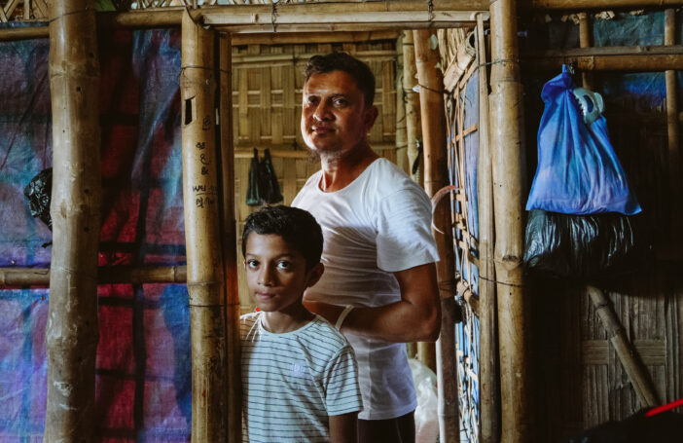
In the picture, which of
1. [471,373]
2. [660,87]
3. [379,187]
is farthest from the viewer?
[471,373]

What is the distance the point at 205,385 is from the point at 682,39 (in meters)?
2.61

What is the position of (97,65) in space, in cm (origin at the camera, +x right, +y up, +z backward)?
(-102, 65, -194)

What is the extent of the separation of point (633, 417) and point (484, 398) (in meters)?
0.76

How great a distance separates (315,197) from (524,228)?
0.94 meters

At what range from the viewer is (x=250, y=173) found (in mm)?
6902

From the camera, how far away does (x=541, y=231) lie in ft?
6.51

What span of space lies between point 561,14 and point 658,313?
1.47 m

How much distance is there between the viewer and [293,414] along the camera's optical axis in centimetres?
160

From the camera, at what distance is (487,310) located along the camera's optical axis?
7.09 feet

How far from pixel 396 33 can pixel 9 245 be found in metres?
5.78

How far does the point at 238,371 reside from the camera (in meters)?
1.78

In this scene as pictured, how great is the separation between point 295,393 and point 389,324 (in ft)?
1.39

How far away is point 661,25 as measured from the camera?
2.16 m

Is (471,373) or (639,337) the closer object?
(639,337)

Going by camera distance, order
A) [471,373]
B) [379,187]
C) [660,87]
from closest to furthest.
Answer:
1. [379,187]
2. [660,87]
3. [471,373]

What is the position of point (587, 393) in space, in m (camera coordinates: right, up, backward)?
(1.17, -0.82, -2.22)

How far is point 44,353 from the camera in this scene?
2.08m

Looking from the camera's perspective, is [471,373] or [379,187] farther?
[471,373]

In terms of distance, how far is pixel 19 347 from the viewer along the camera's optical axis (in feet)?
6.86

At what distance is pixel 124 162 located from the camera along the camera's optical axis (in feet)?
6.76

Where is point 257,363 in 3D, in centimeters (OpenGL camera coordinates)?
(-31, -52, -171)

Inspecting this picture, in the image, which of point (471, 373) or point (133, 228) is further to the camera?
point (471, 373)
